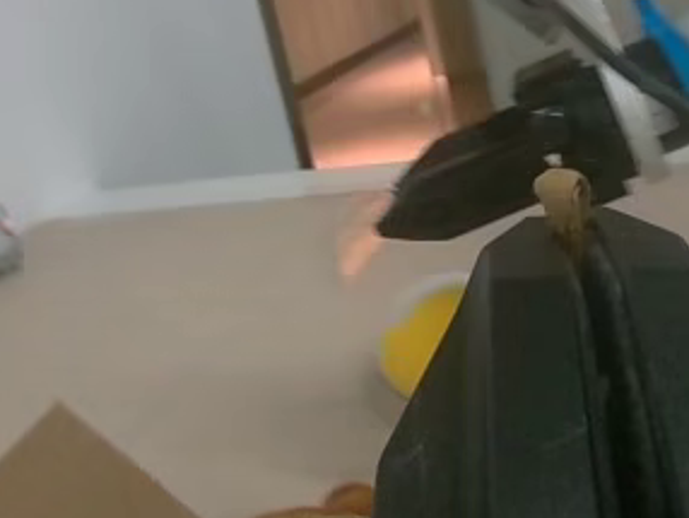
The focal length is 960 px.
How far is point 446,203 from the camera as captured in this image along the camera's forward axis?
0.348 metres

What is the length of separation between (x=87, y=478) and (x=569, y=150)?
0.651 feet

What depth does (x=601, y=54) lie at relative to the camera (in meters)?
0.324

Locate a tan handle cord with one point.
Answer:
[562, 189]

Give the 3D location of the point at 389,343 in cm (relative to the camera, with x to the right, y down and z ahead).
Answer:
(2.3, 4.0, 46.4)

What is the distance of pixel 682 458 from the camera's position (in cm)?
5.9

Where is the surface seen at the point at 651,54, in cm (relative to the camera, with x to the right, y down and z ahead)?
(11.4, -7.7, 33.8)

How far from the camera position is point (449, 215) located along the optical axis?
0.351 m

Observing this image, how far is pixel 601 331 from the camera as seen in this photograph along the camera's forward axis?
7.1 centimetres

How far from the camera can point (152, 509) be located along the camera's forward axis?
0.205 m

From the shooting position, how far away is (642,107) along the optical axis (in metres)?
0.327

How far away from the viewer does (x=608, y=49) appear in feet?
1.058
